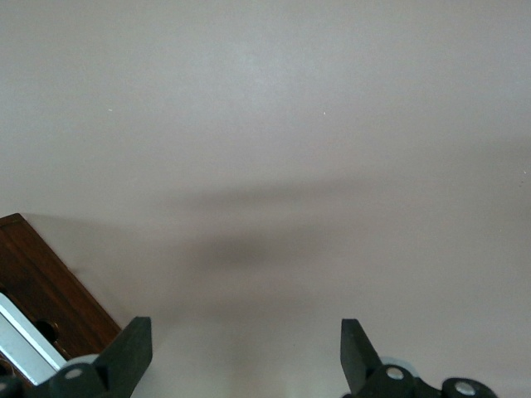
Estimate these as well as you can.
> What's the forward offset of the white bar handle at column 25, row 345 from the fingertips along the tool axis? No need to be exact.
around 23 centimeters
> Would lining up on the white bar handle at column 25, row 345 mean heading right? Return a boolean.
false
